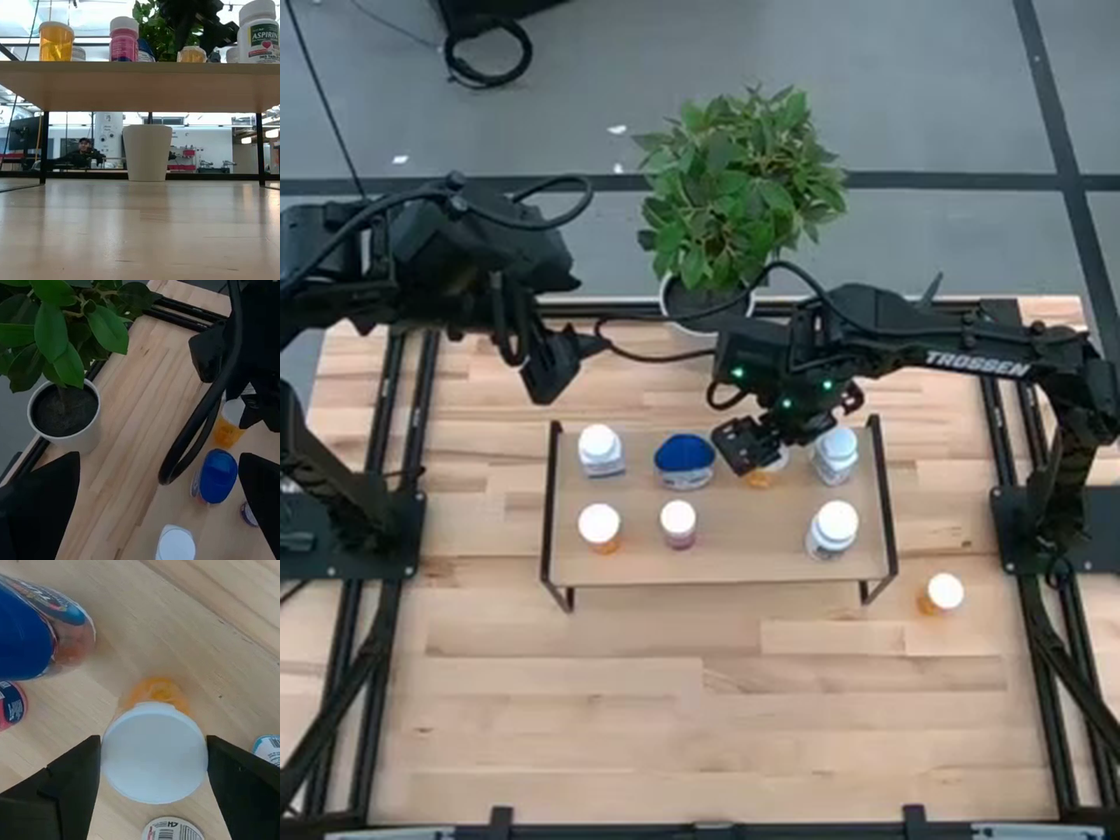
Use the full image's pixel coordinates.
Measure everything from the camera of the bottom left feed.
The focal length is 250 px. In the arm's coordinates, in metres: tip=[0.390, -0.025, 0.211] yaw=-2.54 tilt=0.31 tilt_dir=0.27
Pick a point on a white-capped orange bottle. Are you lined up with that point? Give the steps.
White-capped orange bottle: at (153, 690)
Where the gripper would land: (155, 744)
Gap right in the image: about -0.011 m
Gap up in the image: about 0.014 m
Image right, in the arm's axes = (cos(yaw), sin(yaw)) = (cos(-2.54), sin(-2.54)) = (-0.824, -0.566)
Image up, in the arm's axes = (-sin(yaw), cos(yaw)) = (0.566, -0.824)
Move = gap right * image right + gap up * image up = -0.011 * (-0.824, -0.566) + 0.014 * (0.566, -0.824) = (0.017, -0.005) m
Target = tip + move = (0.390, -0.025) + (0.017, -0.005) = (0.407, -0.030) m
Distance to move = sqrt(0.017^2 + (-0.005)^2) = 0.018 m
Lined up (within 0.02 m)? 0.018 < 0.02, so yes
